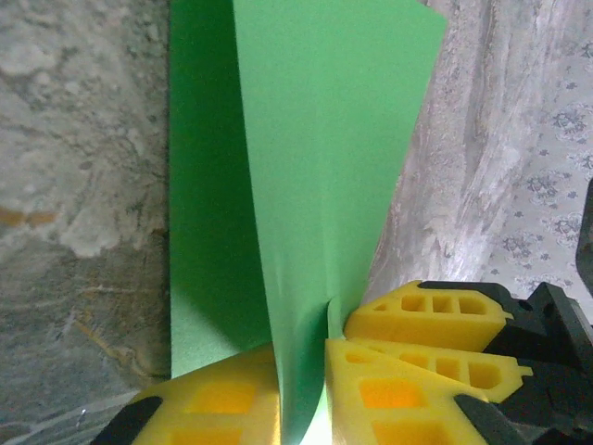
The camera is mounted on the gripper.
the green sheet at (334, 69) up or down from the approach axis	Up
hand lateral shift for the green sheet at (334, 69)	Right by 0.6 centimeters
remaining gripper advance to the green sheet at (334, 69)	2.5 centimeters
